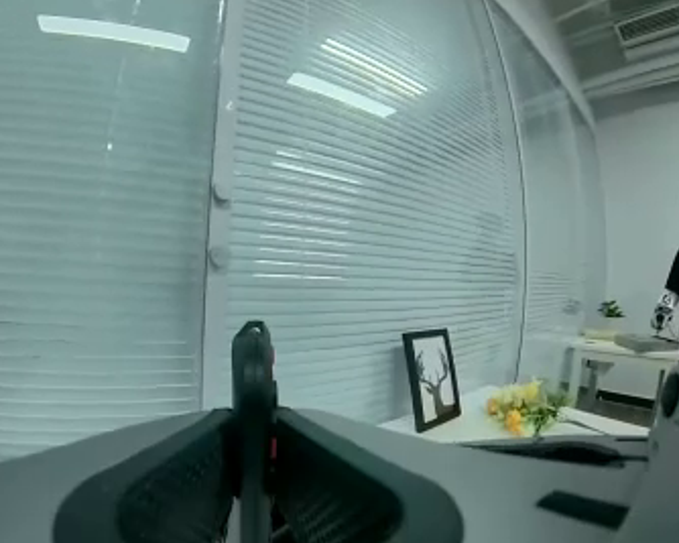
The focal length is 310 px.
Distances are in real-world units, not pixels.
Query: Work out how far point <310, 360> is from point <375, 104>. A rough figure will do. Tell me briefly.
Result: The distance from point <310, 360> to point <375, 104> is 549 millimeters.
Query: Which is nearest the camera out of point <429, 360> and point <64, 240>? Answer in a sentence.
Result: Of point <64, 240> and point <429, 360>, the one nearer the lens is point <64, 240>.
Query: Is it point <310, 360> or point <375, 104> that's farther from the camera? Answer in a sentence.
Result: Looking at point <310, 360> and point <375, 104>, the one further back is point <375, 104>.
Query: Out of point <436, 371> and point <234, 236>, which is closer in? Answer in a sentence.
Result: Between point <234, 236> and point <436, 371>, the nearer to the camera turns out to be point <234, 236>.
